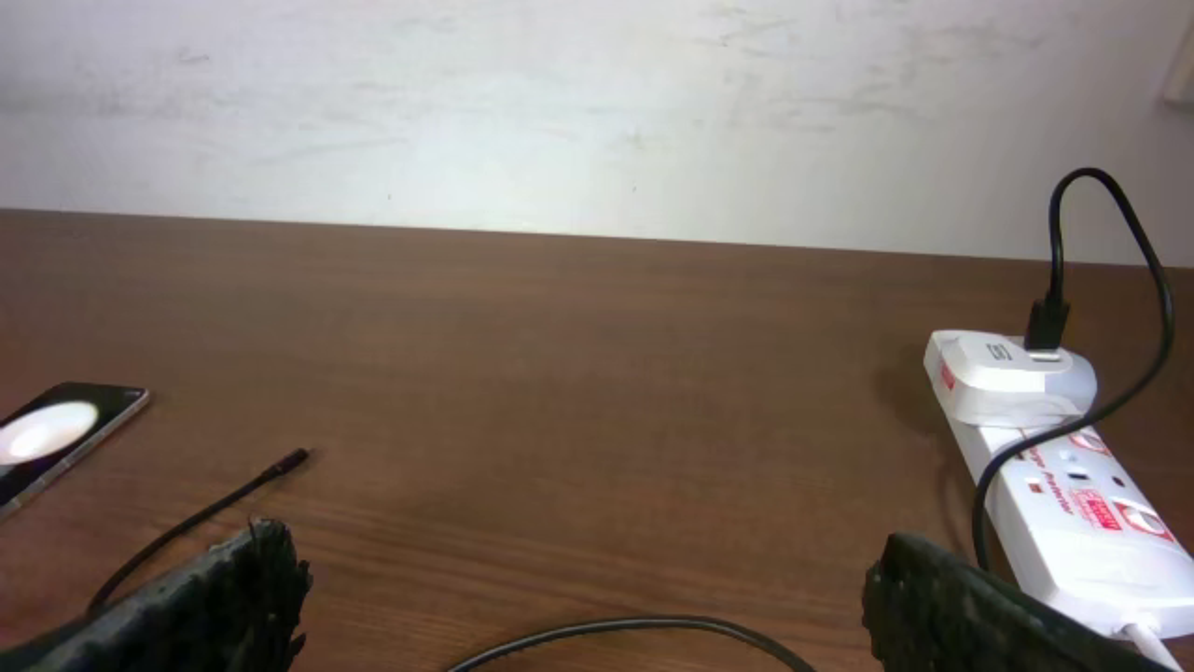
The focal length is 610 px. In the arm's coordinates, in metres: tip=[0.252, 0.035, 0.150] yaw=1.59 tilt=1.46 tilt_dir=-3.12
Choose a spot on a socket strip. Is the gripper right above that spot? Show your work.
Socket strip: at (1055, 465)
Where the gripper would land: below the image
Gap right in the image ≈ 0.226 m
Gap up in the image ≈ 0.160 m
Image right, in the arm's axes = (cos(yaw), sin(yaw)) = (cos(1.59), sin(1.59)) = (-0.019, 1.000)
Image up, in the arm's axes = (-sin(yaw), cos(yaw)) = (-1.000, -0.019)
Move = gap right × image right + gap up × image up = 0.226 × (-0.019, 1.000) + 0.160 × (-1.000, -0.019) = (-0.164, 0.223) m
Goal = tip + move = (0.252, 0.035) + (-0.164, 0.223) = (0.088, 0.258) m
Distance to move = √((-0.164)² + 0.223²) = 0.277 m
Lined up (within 0.02 m)? 0.277 ≥ 0.02, so no
